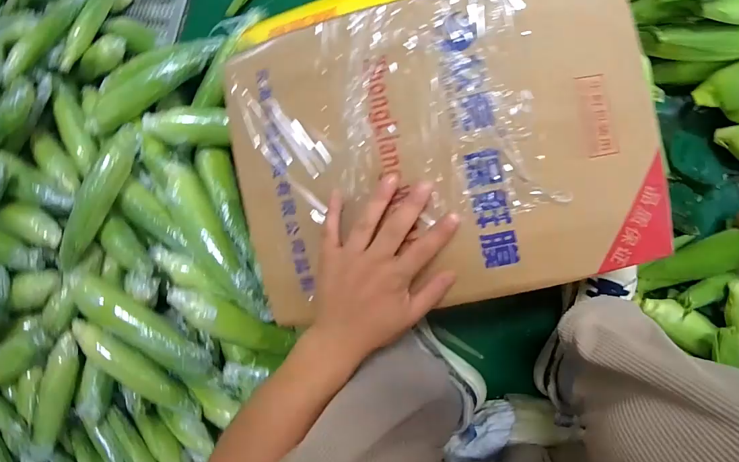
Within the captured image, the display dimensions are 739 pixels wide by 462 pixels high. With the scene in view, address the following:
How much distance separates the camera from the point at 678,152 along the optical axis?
464mm

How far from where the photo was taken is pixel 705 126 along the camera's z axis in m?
0.452

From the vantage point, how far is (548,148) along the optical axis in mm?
343

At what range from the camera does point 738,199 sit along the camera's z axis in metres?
0.457

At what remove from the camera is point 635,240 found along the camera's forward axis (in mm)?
336

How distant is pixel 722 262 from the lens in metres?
0.443

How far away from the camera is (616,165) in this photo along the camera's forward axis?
0.326 meters

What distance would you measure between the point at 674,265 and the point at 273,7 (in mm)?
743

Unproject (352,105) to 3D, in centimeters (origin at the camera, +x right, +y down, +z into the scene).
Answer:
(-1.9, -11.7, 38.2)

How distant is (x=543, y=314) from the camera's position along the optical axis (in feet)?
1.900

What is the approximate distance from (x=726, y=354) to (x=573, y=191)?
14.03 inches

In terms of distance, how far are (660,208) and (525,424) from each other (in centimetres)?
35.2

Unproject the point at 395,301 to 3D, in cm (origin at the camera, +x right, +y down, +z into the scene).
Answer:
(2.3, 6.4, 37.2)

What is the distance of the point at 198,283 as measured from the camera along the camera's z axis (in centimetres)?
54.7

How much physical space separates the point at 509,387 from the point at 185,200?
0.615 metres

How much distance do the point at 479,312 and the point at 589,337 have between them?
0.275 meters

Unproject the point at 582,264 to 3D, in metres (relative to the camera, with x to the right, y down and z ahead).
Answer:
(0.199, 0.034, 0.352)
